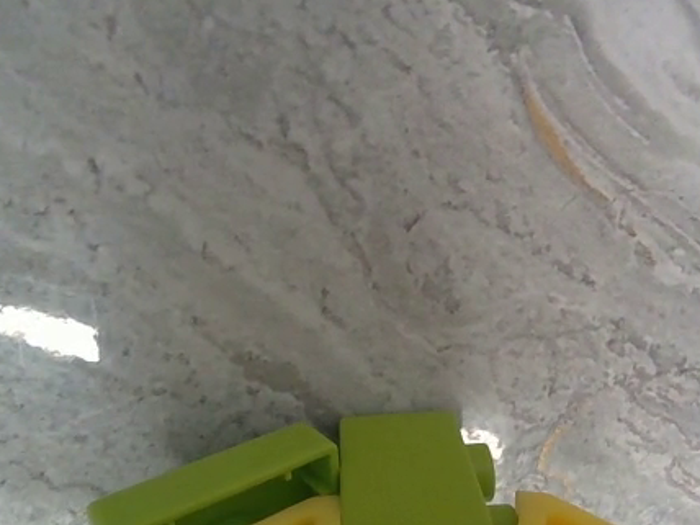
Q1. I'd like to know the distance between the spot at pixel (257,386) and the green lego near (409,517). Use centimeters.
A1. 3.4

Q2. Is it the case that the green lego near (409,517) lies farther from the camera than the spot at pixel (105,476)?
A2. No

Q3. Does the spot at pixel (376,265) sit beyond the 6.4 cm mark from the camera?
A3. Yes

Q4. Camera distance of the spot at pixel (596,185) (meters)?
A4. 0.100

